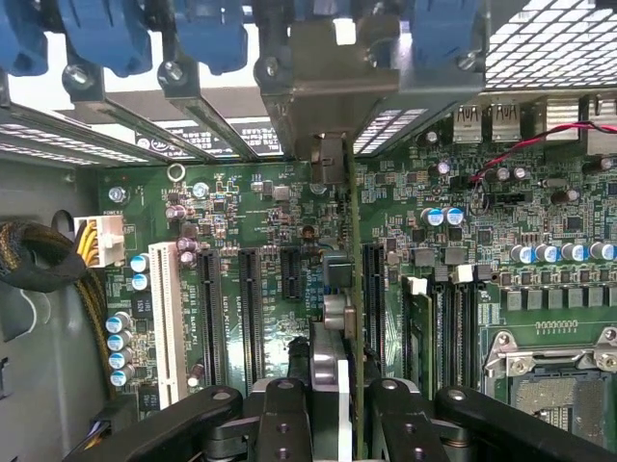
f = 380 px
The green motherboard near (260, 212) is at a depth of 0.188 m.
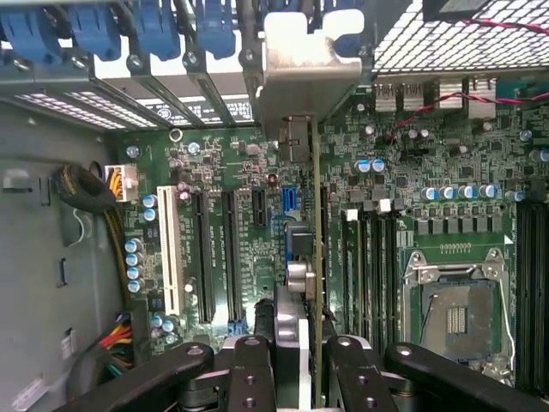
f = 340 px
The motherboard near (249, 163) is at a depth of 0.230 m.
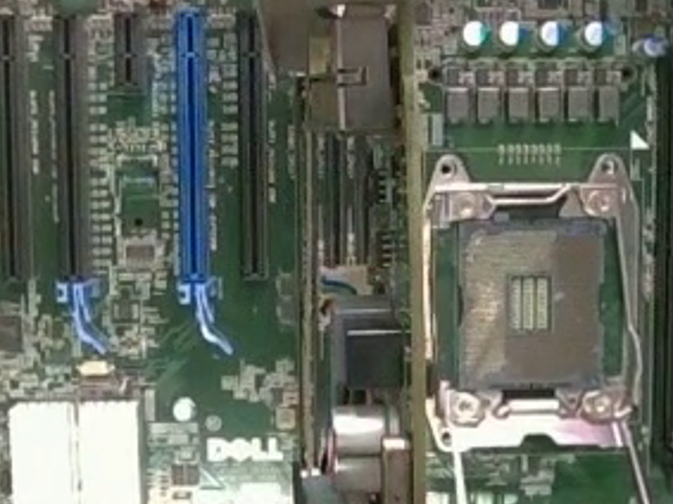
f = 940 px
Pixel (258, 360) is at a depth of 0.323 m.
